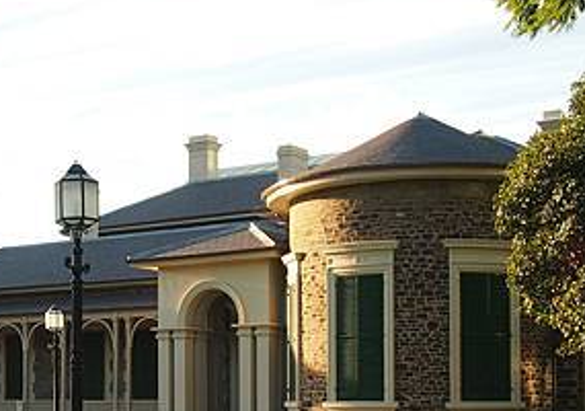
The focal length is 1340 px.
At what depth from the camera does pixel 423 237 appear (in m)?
25.6

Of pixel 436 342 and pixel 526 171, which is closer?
pixel 526 171

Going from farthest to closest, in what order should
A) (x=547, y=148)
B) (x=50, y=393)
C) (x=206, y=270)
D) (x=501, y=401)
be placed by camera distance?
(x=50, y=393)
(x=206, y=270)
(x=501, y=401)
(x=547, y=148)

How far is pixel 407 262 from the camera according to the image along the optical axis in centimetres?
2565

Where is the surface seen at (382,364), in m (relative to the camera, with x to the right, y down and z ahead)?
(1.71, 3.03, 25.69)

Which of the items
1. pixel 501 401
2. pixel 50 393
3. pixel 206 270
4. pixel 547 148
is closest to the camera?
pixel 547 148

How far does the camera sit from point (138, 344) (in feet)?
113

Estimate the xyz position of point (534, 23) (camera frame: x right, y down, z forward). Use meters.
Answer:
(2.98, -2.24, 16.79)

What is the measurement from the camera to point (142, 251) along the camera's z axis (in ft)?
120

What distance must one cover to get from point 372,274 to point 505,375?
10.3ft

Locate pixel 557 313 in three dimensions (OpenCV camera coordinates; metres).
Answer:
(3.83, 1.56, 19.76)

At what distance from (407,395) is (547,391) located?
8.75ft

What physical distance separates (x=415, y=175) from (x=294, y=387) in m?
5.31

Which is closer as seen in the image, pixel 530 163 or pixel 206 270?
pixel 530 163

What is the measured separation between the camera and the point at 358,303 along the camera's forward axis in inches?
1021

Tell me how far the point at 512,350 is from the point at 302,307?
167 inches

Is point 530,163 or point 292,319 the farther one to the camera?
point 292,319

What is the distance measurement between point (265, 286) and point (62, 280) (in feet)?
29.9

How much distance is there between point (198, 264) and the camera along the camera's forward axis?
99.4 ft

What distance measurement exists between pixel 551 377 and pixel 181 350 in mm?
8935

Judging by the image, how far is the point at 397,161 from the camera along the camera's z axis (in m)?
25.6

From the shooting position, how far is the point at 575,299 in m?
18.8

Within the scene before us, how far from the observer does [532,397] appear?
1018 inches
